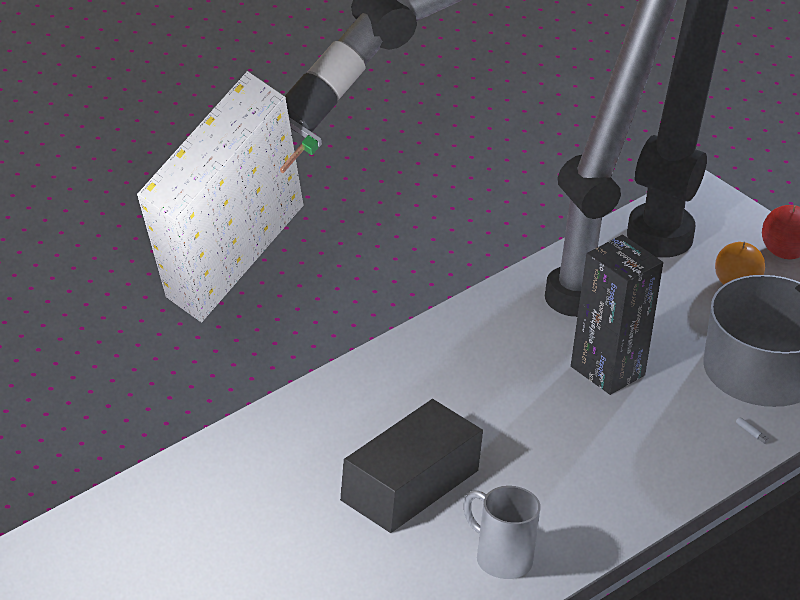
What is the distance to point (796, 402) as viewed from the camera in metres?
4.133

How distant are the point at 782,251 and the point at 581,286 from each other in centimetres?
32.2

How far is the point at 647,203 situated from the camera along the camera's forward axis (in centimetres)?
435.6

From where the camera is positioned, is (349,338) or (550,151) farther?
(550,151)

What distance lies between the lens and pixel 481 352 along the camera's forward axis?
4171 mm

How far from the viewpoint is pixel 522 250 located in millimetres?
5696

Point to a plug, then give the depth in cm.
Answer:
(752, 430), 407.0 cm

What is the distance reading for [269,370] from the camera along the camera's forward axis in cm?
536.6

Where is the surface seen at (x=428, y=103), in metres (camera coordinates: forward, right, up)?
(6.052, 0.056, 0.388)

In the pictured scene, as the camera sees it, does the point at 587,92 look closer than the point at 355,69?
No

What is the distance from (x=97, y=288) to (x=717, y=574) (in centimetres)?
230.9

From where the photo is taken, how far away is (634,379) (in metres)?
4.142

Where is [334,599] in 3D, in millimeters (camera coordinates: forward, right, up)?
(3769, -81, -368)

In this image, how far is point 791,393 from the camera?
4117mm

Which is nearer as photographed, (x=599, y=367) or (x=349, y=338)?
(x=599, y=367)

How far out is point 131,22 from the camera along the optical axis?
6.200 metres

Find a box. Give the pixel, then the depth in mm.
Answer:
(411, 465), 3867 mm

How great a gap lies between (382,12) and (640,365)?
0.622 m

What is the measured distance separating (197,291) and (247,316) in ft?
5.348
